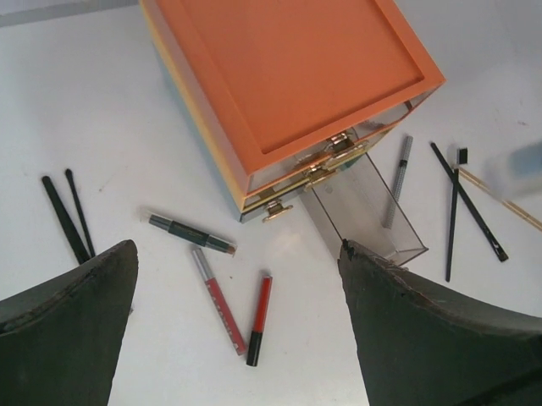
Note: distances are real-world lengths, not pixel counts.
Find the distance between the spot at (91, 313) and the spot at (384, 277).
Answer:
3.3 inches
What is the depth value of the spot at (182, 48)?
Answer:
10.1 inches
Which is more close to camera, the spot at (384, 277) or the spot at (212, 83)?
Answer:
the spot at (384, 277)
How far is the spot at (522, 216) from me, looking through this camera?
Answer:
19.7 inches
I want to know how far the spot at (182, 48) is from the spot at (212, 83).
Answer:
1.4 inches
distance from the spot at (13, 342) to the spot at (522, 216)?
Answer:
22.6 inches
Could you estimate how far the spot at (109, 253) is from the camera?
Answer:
4.8 inches
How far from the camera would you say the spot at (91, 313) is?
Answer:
3.9 inches
